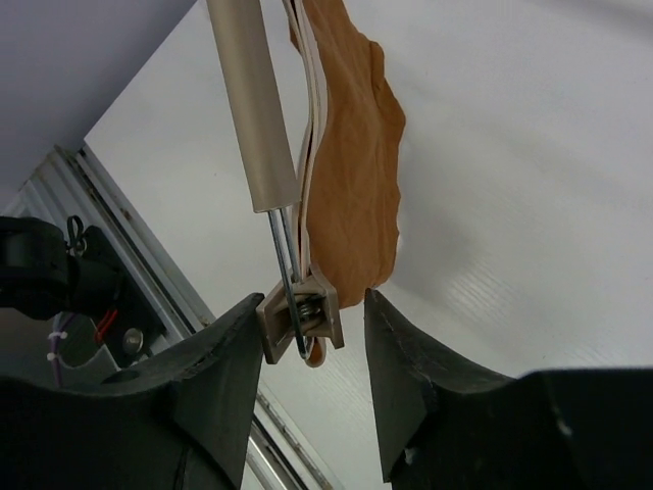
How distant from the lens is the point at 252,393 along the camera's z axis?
105 mm

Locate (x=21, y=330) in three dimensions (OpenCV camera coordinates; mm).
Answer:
(-415, 111, 539)

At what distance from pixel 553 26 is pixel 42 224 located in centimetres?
52.4

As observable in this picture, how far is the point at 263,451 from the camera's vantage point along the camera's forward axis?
367mm

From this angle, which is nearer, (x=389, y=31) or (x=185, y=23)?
(x=389, y=31)

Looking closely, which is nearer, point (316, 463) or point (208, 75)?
point (316, 463)

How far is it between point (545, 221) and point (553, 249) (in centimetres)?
2.5

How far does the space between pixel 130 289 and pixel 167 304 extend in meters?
0.056

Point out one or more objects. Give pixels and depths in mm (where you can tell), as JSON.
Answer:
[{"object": "end clip", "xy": [304, 315], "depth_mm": 142}, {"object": "underwear", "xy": [352, 195]}]

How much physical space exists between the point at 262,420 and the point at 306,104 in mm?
335

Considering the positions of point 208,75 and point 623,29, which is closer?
point 623,29

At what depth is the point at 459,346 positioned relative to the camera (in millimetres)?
329

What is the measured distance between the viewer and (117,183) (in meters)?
0.540

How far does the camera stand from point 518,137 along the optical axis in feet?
1.164

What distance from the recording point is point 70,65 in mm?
561

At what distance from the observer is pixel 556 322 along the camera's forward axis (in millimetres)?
306

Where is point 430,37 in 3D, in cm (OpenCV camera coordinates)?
(10.6, -22.0, 41.8)

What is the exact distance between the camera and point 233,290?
1.399 ft
